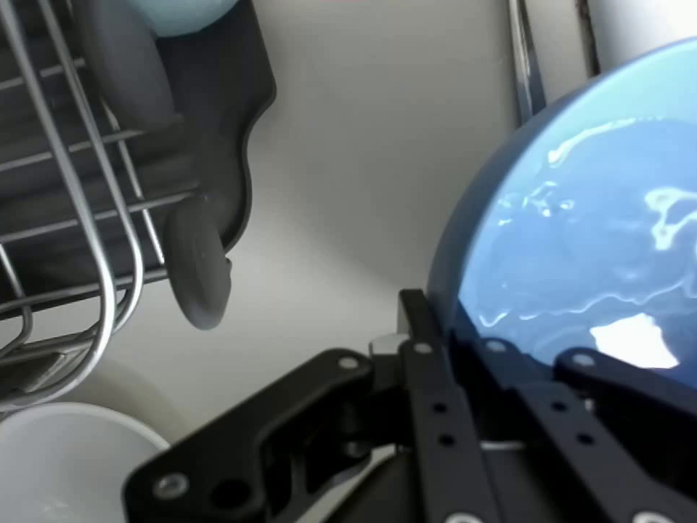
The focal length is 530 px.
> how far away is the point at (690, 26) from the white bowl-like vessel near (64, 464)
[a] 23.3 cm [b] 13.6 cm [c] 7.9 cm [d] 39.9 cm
[d] 39.9 cm
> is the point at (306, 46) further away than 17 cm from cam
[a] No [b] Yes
[b] Yes
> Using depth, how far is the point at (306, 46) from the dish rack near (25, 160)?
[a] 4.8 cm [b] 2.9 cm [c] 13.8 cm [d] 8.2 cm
[c] 13.8 cm
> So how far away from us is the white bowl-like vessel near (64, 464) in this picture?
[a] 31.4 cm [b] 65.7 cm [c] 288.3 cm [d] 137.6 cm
[a] 31.4 cm
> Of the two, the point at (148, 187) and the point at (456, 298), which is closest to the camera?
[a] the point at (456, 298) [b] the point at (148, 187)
[a] the point at (456, 298)
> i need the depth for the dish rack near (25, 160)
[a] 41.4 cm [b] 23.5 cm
[b] 23.5 cm
